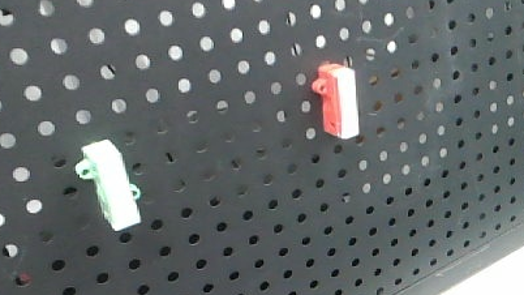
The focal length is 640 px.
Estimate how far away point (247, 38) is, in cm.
32.3
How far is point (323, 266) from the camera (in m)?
0.396
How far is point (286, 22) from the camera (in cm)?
33.4
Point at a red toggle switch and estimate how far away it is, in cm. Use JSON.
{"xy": [339, 98], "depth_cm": 33.9}
